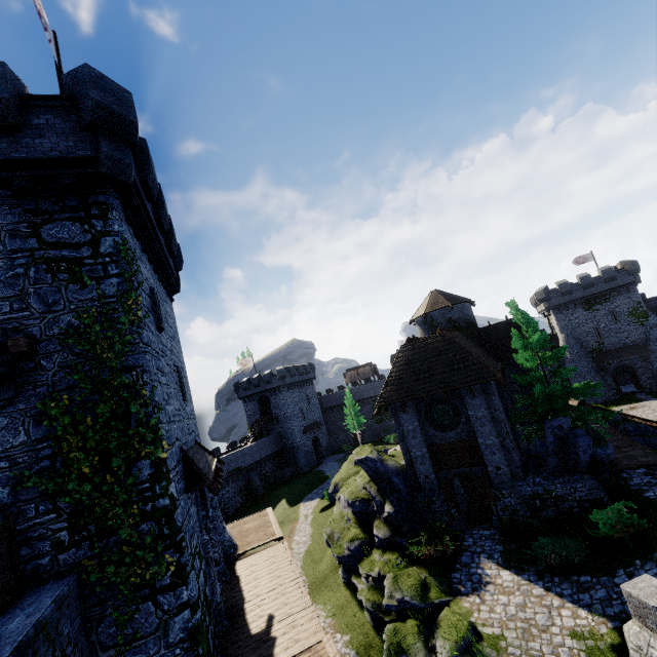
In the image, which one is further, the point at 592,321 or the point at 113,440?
the point at 592,321

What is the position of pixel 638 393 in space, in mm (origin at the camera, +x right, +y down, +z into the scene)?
(40396, 8508, 42875)

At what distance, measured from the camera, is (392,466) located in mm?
20125

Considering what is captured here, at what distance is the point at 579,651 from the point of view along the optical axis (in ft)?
34.9

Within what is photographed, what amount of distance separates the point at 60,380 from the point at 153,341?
264 centimetres

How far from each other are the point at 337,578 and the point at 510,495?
1194 cm

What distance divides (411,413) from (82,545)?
15732mm

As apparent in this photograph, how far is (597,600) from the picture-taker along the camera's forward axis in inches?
456

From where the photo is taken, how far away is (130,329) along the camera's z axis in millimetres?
9008

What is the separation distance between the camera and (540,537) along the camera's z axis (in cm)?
1397

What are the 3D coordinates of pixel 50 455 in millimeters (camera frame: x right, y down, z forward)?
(-6624, 3024, 7836)

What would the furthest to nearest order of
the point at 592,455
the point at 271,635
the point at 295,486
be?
the point at 295,486, the point at 592,455, the point at 271,635

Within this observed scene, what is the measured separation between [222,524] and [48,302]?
12944mm

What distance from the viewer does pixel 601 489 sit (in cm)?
1514

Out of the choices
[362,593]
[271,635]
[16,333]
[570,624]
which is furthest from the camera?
[362,593]

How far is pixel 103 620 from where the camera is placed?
739 centimetres

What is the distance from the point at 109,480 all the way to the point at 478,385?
54.3 ft

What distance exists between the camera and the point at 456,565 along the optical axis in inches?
606

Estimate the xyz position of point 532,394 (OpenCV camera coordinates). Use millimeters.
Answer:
(11844, 3849, 19094)

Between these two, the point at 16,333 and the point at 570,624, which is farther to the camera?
the point at 570,624

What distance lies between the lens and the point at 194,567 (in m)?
8.97

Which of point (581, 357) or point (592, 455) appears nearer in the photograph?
point (592, 455)

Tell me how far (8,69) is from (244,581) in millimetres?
18387
